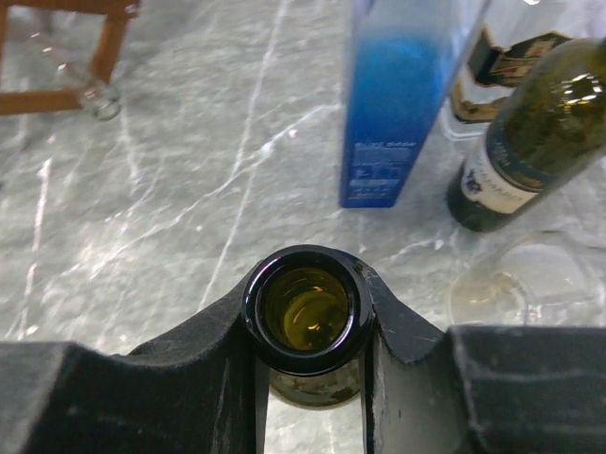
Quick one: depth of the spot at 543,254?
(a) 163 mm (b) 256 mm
b
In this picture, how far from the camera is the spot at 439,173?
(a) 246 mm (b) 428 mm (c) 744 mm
b
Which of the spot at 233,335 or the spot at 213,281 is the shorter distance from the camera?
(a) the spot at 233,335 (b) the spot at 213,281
a
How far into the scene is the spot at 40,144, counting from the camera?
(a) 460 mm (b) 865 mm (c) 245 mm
a
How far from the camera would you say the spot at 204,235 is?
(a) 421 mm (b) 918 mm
a
